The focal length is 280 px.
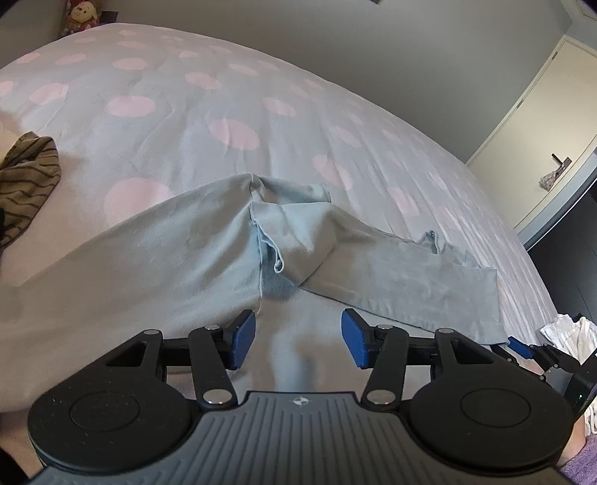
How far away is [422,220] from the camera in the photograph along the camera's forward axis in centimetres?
45.0

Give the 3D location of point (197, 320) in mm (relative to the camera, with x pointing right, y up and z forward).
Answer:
(-71, -50, 177)

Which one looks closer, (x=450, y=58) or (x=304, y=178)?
(x=304, y=178)

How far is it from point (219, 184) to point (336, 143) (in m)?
0.299

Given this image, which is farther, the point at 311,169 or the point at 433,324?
the point at 311,169

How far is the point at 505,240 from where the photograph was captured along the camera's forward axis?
0.710 m

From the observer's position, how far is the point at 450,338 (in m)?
0.085

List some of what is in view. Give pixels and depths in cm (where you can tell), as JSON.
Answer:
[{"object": "pale grey-blue garment", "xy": [194, 246], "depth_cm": 21.2}, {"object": "striped garment", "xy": [26, 175]}, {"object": "bed", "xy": [231, 101], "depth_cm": 40.5}]

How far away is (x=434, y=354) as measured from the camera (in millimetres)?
84

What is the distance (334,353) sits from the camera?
0.209 meters

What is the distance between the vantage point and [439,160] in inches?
33.83

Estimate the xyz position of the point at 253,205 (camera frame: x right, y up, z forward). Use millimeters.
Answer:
(-43, 39, 254)

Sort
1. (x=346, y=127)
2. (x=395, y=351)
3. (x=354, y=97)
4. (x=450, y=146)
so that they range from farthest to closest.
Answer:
(x=450, y=146), (x=354, y=97), (x=346, y=127), (x=395, y=351)

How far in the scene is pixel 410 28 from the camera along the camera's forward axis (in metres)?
1.276

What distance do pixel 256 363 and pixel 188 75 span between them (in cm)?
49.2

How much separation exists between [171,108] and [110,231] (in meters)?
0.231

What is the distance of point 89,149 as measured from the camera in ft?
0.700

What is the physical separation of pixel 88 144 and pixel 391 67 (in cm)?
188.2
